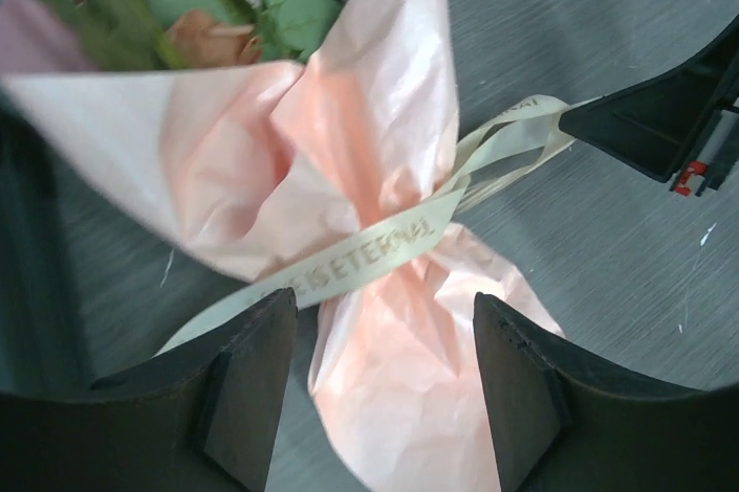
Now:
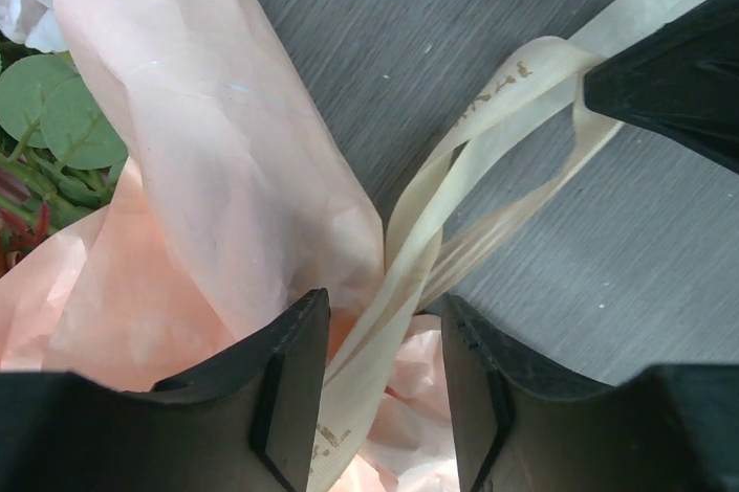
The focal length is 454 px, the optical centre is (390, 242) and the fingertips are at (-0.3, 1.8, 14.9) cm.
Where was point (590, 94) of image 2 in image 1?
[563, 122]
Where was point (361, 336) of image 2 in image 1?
[439, 194]
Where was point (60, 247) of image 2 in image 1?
[281, 71]
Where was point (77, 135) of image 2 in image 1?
[295, 22]
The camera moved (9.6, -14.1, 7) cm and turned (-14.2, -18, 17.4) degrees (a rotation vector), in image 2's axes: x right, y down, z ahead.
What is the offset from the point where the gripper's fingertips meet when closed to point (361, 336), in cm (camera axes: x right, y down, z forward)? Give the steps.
Same point in image 1: (439, 194)
Lens distortion: small
Corrected for the turn = (439, 194) rotated by (14.2, 18, -17.4) degrees = (562, 27)
Disparity in y = 27 - 336 = -309 px
Pixels from centre = 27 - 242 = -215 px
Depth = (focal length * move down - pixels from centre * move ahead) / disparity = (454 * (-14.1) - (-215) * 7) / (-309) = (-6401.4 - (-1505)) / (-309) = -4896.4 / (-309) = 15.8 cm
Right of the camera = (x - centre x) * depth / focal length = (361 - 390) * 15.8 / 454 = -1.0 cm
Down from the camera = (y - centre y) * depth / focal length = (336 - 242) * 15.8 / 454 = 3.3 cm
From the fingertips = (right, down, depth) - fingertips = (-1.0, 3.3, 15.8) - (-0.3, 1.8, 14.9) = (-0.7, 1.5, 0.9) cm
Would closing now pinch that exact spot? maybe
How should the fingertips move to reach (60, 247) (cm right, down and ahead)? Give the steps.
Same point in image 1: (281, 71)
Lens distortion: small
Corrected for the turn = (281, 71) rotated by (14.2, 18, -17.4) degrees = (352, -37)
Disparity in x = 352 - 60 = 292 px
Pixels from centre = 352 - 390 = -38 px
Depth = (focal length * move right - pixels from centre * move ahead) / disparity = (454 * 9.6 - (-38) * 7) / 292 = (4358.4 - (-266)) / 292 = 4624.4 / 292 = 15.8 cm
Right of the camera = (x - centre x) * depth / focal length = (60 - 390) * 15.8 / 454 = -11.5 cm
Down from the camera = (y - centre y) * depth / focal length = (247 - 242) * 15.8 / 454 = 0.2 cm
From the fingertips = (right, down, depth) - fingertips = (-11.5, 0.2, 15.8) - (-0.3, 1.8, 14.9) = (-11.2, -1.6, 0.9) cm
Would closing now pinch that exact spot? no
